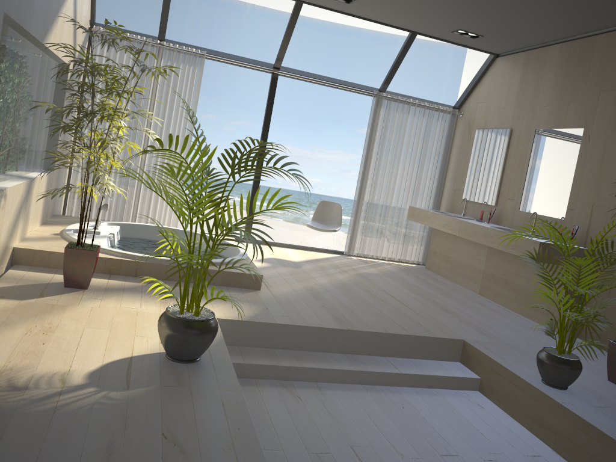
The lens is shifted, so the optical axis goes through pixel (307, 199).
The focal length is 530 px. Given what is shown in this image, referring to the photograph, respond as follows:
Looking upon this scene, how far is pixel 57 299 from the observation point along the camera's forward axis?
3.21 metres

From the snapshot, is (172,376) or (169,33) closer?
(172,376)

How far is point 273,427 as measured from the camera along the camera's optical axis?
106 inches

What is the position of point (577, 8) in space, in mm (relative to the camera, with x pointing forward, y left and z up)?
(4479, -2269, 1601)

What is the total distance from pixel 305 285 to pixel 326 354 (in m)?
1.19

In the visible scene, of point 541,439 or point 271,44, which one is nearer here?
point 541,439

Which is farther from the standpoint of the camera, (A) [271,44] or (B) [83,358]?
(A) [271,44]

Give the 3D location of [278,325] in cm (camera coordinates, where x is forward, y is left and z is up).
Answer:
(351, 20, -84)

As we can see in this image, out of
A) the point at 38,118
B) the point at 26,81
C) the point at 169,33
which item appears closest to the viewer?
the point at 26,81

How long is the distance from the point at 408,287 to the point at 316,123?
11.8m

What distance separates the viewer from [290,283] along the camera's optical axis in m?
4.74

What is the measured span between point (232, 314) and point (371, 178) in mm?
3551

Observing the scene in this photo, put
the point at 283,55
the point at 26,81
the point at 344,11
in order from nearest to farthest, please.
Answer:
the point at 26,81
the point at 344,11
the point at 283,55

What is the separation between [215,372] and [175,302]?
1.08 meters

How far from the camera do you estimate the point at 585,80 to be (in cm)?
499

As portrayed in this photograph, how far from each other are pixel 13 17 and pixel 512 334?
13.6ft

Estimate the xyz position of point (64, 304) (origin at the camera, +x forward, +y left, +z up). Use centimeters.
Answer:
(315, 144, -62)

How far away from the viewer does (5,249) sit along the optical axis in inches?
140

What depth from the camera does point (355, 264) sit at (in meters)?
6.26

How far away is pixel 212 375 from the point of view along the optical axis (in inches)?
99.9

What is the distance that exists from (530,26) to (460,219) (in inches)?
80.4

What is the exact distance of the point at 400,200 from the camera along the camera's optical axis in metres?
6.84

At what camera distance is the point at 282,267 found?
533 centimetres
